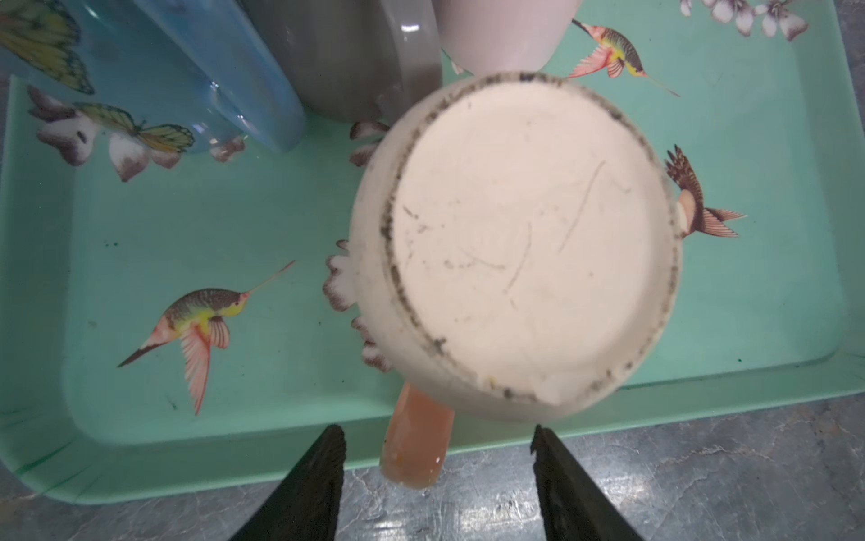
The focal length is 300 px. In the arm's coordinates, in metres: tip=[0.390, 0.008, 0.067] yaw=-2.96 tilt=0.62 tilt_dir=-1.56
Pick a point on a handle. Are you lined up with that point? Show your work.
Handle: pixel (410, 17)
Going straight down, the gripper lands at: (438, 437)
Error right in the image ≈ -0.011 m
Error up in the image ≈ 0.111 m
Image right, in the arm's axes = (cos(yaw), sin(yaw)) = (cos(-2.96), sin(-2.96)) = (-0.984, -0.181)
Image up, in the arm's axes = (-sin(yaw), cos(yaw)) = (0.181, -0.984)
Move = error right · image right + error up · image up = -0.011 · (-0.984, -0.181) + 0.111 · (0.181, -0.984) = (0.031, -0.107) m
Goal = tip + move = (0.390, 0.008) + (0.031, -0.107) = (0.421, -0.099) m
Length of the move = √(0.031² + (-0.107)²) = 0.111 m
Lined up (within 0.02 m)? 0.111 ≥ 0.02, so no
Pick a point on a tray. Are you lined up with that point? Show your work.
Tray: pixel (106, 245)
Going straight down, the gripper lands at: (438, 437)
Error right in the image ≈ -0.148 m
Error up in the image ≈ 0.068 m
Image right, in the arm's axes = (cos(yaw), sin(yaw)) = (cos(-2.96), sin(-2.96)) = (-0.984, -0.181)
Image up, in the arm's axes = (-sin(yaw), cos(yaw)) = (0.181, -0.984)
Move = error right · image right + error up · image up = -0.148 · (-0.984, -0.181) + 0.068 · (0.181, -0.984) = (0.158, -0.040) m
Goal = tip + move = (0.390, 0.008) + (0.158, -0.040) = (0.548, -0.032) m
Length of the move = √(0.158² + (-0.040)²) = 0.163 m
Lined up (within 0.02 m)? 0.163 ≥ 0.02, so no
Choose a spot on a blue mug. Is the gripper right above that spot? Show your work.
Blue mug: pixel (139, 80)
Going straight down, the gripper lands at: (438, 437)
Error right in the image ≈ -0.102 m
Error up in the image ≈ 0.112 m
Image right, in the arm's axes = (cos(yaw), sin(yaw)) = (cos(-2.96), sin(-2.96)) = (-0.984, -0.181)
Image up, in the arm's axes = (-sin(yaw), cos(yaw)) = (0.181, -0.984)
Move = error right · image right + error up · image up = -0.102 · (-0.984, -0.181) + 0.112 · (0.181, -0.984) = (0.121, -0.092) m
Goal = tip + move = (0.390, 0.008) + (0.121, -0.092) = (0.511, -0.084) m
Length of the move = √(0.121² + (-0.092)²) = 0.152 m
Lined up (within 0.02 m)? 0.152 ≥ 0.02, so no
